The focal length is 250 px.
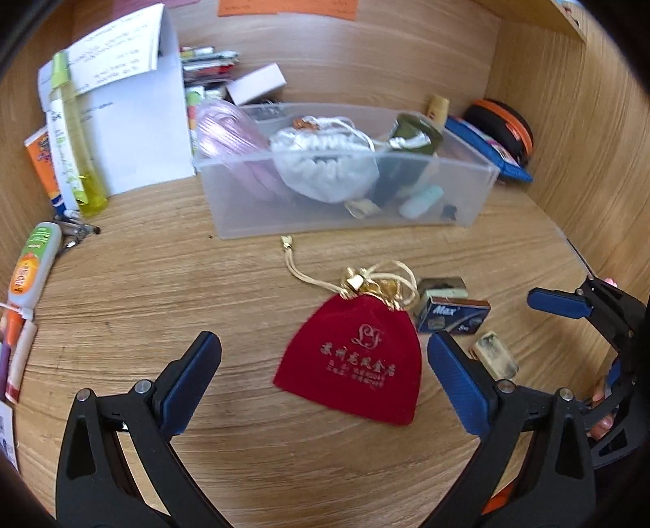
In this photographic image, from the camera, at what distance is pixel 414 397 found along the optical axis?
0.387 feet

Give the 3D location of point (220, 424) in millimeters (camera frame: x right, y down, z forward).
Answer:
(-55, 85, 102)

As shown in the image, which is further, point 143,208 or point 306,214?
point 143,208

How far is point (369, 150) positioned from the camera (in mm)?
159

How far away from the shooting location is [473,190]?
0.20 m

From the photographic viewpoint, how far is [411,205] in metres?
0.20

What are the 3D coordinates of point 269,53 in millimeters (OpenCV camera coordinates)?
(-83, -312, 267)

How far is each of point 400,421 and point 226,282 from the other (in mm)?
143

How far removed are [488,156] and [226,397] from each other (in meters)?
0.43

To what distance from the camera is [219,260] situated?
0.18 meters

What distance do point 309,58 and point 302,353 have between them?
397 millimetres

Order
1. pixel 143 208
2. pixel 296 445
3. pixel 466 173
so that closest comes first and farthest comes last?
1. pixel 296 445
2. pixel 466 173
3. pixel 143 208

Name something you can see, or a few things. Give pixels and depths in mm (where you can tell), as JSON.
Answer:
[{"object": "blue staple box", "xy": [451, 317], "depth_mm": 142}, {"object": "red velvet pouch", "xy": [357, 357], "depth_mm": 128}, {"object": "dirty eraser", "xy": [493, 355], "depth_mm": 129}, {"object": "clear plastic bin", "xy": [467, 203]}, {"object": "yellow bottle", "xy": [71, 134]}]

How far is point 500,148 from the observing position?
0.31 m

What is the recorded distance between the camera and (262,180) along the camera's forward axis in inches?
6.26

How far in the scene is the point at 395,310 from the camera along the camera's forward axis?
0.14 m

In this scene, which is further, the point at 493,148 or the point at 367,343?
the point at 493,148

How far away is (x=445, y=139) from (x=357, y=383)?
271mm
